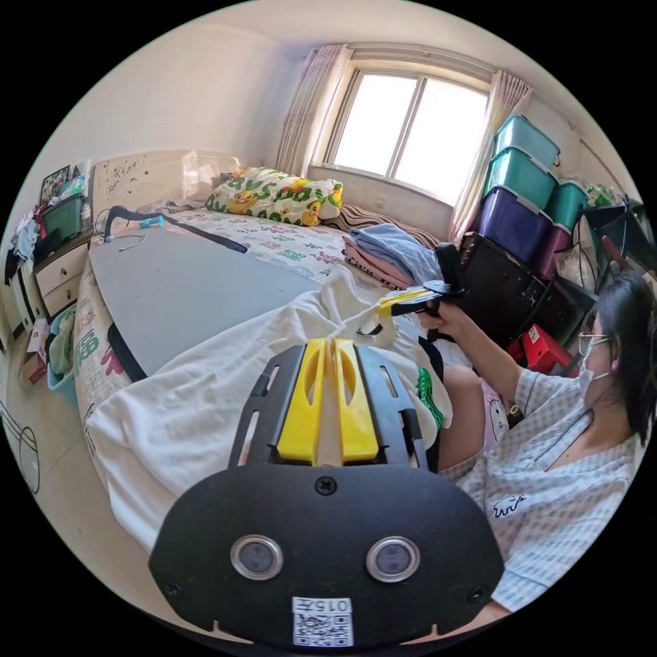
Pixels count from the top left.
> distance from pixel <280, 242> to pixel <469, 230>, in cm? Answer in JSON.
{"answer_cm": 160.7}
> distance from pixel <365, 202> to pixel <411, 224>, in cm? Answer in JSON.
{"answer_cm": 57.8}
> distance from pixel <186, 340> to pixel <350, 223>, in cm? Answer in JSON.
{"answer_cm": 180.8}
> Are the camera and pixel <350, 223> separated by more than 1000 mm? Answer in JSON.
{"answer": true}
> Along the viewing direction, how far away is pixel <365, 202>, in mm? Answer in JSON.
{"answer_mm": 1862}
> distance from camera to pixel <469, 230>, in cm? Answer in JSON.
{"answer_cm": 128.5}
